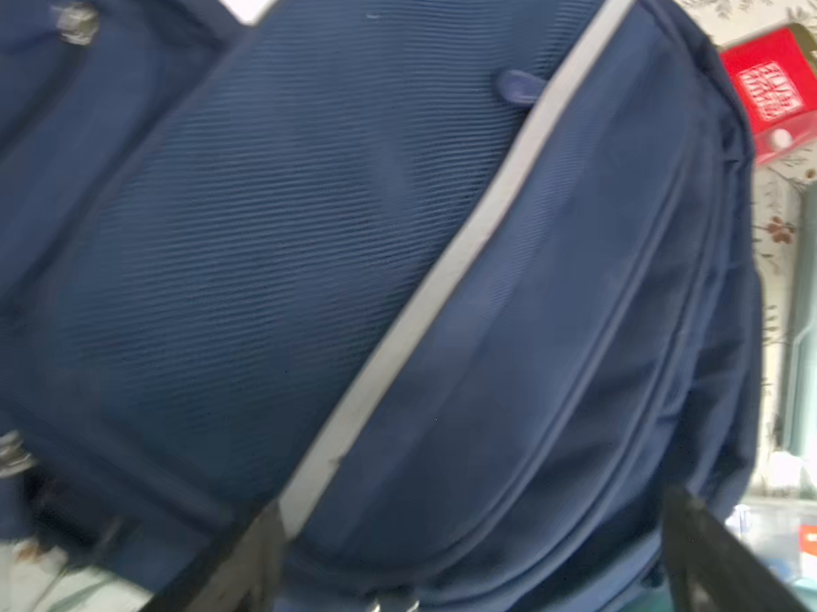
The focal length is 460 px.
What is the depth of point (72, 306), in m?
0.128
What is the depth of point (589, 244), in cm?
16.0
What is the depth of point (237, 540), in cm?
7.9
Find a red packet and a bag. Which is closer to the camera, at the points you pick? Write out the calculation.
Red packet: at (790, 90), depth ≈ 31.0 cm
Bag: at (137, 251), depth ≈ 13.4 cm
Compare the depths: 13.4 < 31.0
Closer: bag
